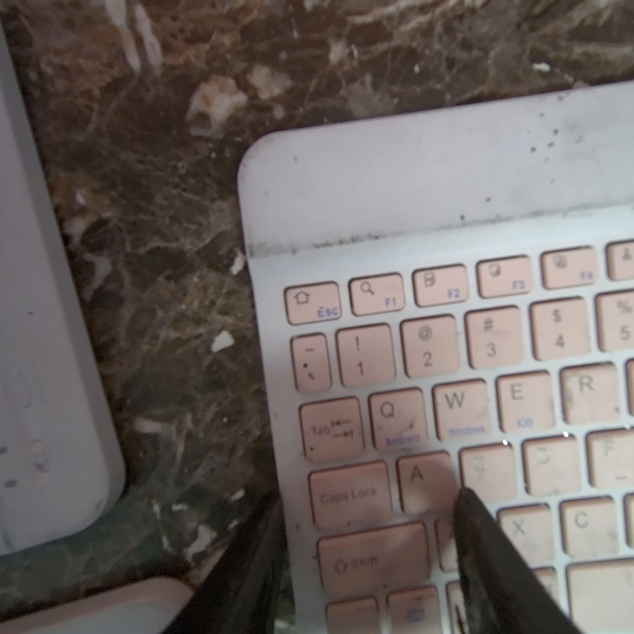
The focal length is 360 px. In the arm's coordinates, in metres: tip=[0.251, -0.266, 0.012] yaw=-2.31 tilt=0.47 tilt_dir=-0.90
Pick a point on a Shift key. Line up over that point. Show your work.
Shift key: pixel (378, 560)
Going straight down, the gripper lands at: (369, 510)
Error right in the image: about 0.002 m
Error up in the image: about -0.011 m
Image right, in the arm's axes = (cos(yaw), sin(yaw)) = (cos(-2.31), sin(-2.31)) = (-0.674, -0.739)
Image up, in the arm's axes = (-sin(yaw), cos(yaw)) = (0.739, -0.674)
Move = error right * image right + error up * image up = 0.002 * (-0.674, -0.739) + (-0.011) * (0.739, -0.674) = (-0.009, 0.006) m
Goal = tip + move = (0.251, -0.266) + (-0.009, 0.006) = (0.242, -0.260) m
Distance to move = sqrt((-0.009)^2 + 0.006^2) = 0.011 m
Lined up before moving (within 0.02 m)? 0.011 < 0.02, so yes
